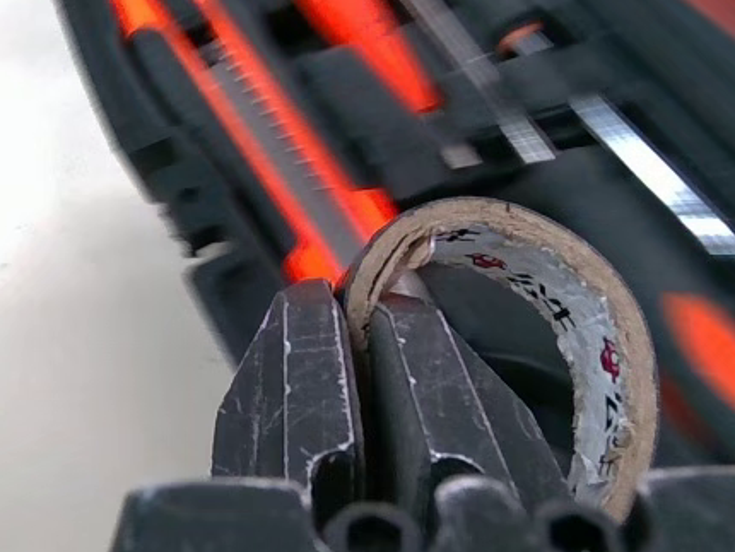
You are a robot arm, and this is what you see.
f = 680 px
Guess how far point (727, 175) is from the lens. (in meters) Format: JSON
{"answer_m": 0.184}
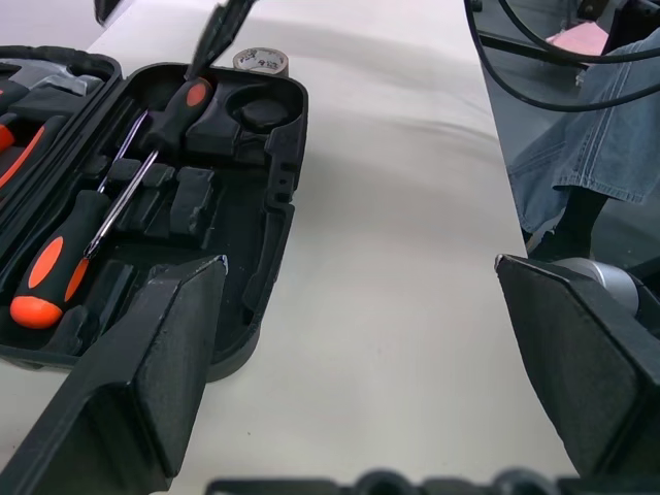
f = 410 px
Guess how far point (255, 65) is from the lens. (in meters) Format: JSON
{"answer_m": 0.344}
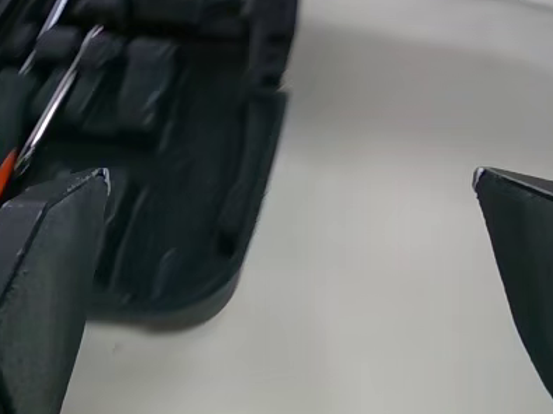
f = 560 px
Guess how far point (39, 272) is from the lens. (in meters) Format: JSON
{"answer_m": 0.070}
